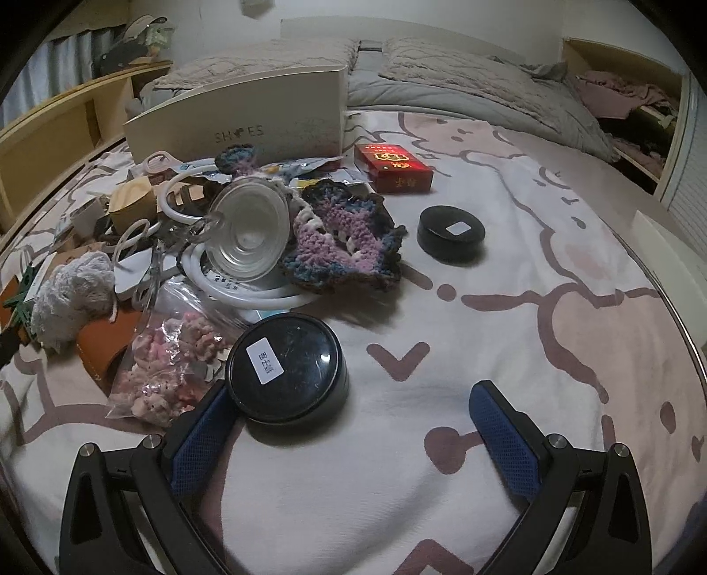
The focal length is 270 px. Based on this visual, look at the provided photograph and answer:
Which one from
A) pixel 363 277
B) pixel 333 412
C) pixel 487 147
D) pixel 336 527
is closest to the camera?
pixel 336 527

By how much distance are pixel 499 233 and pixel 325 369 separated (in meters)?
0.181

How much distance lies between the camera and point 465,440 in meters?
0.089

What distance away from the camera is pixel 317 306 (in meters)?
0.138

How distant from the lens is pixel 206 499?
0.069 m

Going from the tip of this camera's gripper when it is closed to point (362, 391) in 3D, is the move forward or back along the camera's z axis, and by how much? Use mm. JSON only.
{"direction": "back", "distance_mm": 22}

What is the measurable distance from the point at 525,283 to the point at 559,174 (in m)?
0.382

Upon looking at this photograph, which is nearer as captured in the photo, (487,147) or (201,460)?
(201,460)

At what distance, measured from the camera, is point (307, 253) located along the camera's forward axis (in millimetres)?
130

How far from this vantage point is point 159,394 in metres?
0.088

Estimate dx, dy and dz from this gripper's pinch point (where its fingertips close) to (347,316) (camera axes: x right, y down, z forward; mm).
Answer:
(-5, -31, 6)

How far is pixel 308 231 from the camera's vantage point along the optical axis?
13.3cm

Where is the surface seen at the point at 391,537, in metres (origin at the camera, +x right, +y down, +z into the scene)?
(0.012, 0.076, 0.064)

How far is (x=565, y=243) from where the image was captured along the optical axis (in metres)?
0.192

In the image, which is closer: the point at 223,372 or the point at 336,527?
the point at 336,527

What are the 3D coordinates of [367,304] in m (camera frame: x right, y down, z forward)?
(0.006, 0.000, 0.140)

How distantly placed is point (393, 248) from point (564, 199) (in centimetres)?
30.4

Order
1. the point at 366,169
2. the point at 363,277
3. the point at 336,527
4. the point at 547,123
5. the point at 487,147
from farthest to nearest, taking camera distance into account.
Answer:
the point at 547,123
the point at 487,147
the point at 366,169
the point at 363,277
the point at 336,527

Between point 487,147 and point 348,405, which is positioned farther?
point 487,147

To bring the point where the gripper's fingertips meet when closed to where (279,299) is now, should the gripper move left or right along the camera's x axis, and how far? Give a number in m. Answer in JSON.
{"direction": "left", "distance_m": 0.035}

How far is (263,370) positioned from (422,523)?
0.080 metres

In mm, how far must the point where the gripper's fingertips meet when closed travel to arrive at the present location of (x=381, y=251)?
67

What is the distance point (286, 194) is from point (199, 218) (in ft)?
0.197

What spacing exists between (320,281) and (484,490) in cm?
11.5

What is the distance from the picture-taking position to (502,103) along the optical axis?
2.069 ft

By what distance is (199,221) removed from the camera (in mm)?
132

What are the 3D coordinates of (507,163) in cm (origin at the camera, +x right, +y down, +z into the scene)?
(23.6, -21.7, 33.4)
